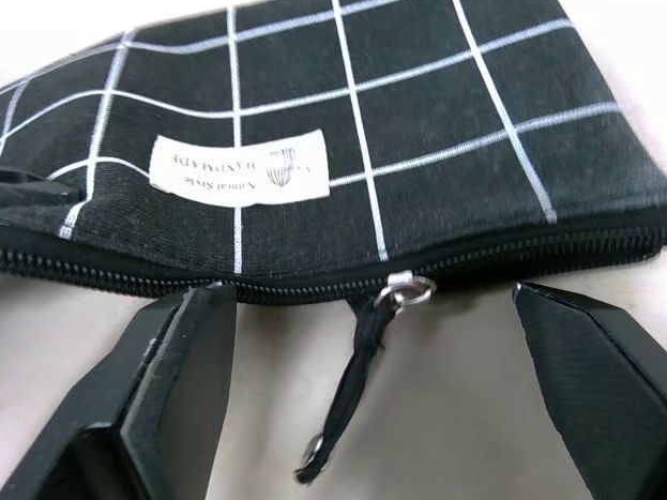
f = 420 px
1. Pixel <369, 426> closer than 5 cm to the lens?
nope
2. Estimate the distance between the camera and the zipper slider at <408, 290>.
roughly 10.5 cm
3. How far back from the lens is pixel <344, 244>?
roughly 10.6 cm
